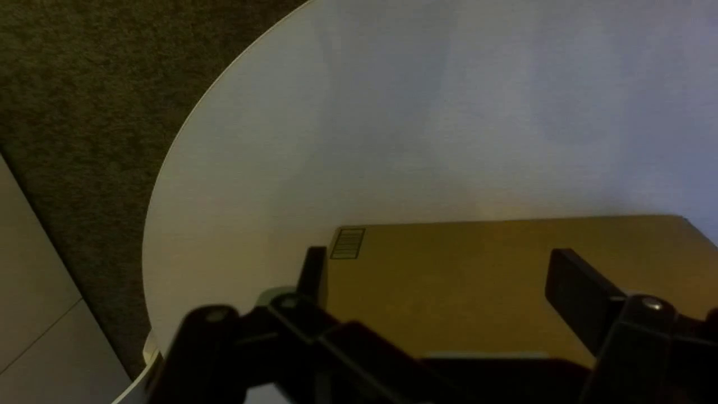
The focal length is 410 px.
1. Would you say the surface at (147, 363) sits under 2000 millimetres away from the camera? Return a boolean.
True
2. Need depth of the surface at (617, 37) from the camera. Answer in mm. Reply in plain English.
The z-distance from the camera to the surface at (617, 37) is 442 millimetres.
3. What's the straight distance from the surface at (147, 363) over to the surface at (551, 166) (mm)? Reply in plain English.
From the surface at (147, 363) to the surface at (551, 166) it is 1049 millimetres.
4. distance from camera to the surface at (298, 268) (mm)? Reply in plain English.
The surface at (298, 268) is at a depth of 691 millimetres.
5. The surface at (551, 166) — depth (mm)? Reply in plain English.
Relative to the camera, the surface at (551, 166) sits at a depth of 525 millimetres.
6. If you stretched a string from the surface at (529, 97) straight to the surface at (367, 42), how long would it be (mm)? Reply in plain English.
The Euclidean distance from the surface at (529, 97) to the surface at (367, 42) measures 204 millimetres.
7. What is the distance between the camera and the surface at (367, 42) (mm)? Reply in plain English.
The surface at (367, 42) sits 494 millimetres from the camera.
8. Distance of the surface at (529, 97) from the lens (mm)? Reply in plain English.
The range from the camera to the surface at (529, 97) is 489 millimetres.
